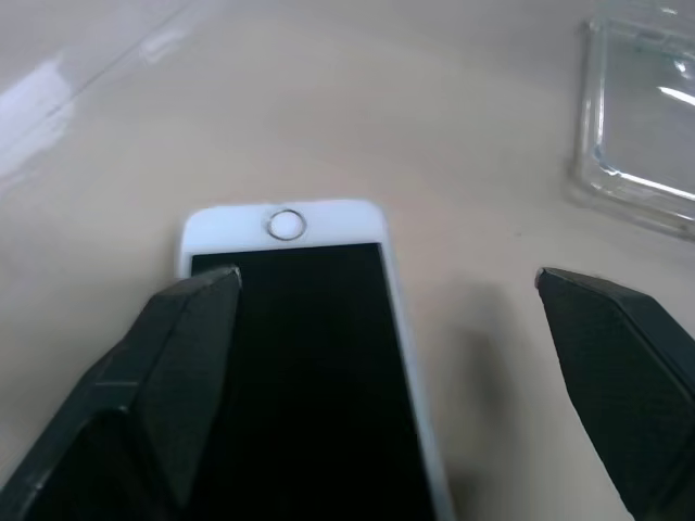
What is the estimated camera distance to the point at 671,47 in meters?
0.190

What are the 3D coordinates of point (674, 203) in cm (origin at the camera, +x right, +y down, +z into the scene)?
(10.8, -1.9, 14.0)

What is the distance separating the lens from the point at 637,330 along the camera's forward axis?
66 mm

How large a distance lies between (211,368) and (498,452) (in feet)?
0.209

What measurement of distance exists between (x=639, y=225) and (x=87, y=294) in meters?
0.160

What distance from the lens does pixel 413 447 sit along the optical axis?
8.9cm

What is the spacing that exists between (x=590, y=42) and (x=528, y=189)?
0.324 ft

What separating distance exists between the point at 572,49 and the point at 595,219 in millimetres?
93

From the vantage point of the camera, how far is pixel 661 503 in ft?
0.201

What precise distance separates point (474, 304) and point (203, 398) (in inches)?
2.77

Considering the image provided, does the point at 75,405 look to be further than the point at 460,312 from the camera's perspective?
No

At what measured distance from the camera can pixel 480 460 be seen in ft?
0.301

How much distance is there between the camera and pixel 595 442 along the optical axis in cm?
7.6

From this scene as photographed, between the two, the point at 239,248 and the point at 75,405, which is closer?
the point at 75,405

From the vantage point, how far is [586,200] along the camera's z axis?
138 mm

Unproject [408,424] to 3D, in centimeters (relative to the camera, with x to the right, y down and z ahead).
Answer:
(1.3, 3.5, 9.2)

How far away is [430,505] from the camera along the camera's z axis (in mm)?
84

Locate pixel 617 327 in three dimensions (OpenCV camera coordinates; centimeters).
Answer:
(4.5, 1.1, 7.0)

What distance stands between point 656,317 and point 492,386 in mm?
42

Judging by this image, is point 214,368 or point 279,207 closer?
point 214,368

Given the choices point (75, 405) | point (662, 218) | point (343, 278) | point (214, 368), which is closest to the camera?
point (75, 405)

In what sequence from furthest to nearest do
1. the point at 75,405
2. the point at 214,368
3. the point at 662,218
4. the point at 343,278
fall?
the point at 662,218
the point at 343,278
the point at 214,368
the point at 75,405

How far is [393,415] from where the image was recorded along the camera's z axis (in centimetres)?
9.2
